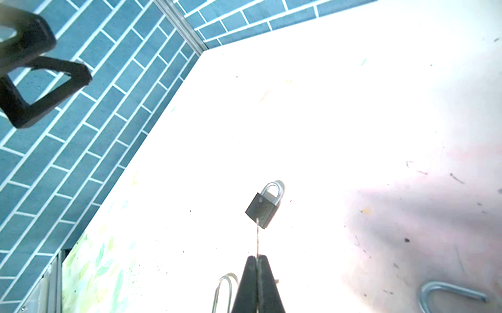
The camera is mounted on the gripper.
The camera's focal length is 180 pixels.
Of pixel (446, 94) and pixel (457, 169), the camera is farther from pixel (446, 94).
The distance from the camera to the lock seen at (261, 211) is 8 inches.
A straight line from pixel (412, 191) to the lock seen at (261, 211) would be 6 inches long.
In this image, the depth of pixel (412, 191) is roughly 6 inches.
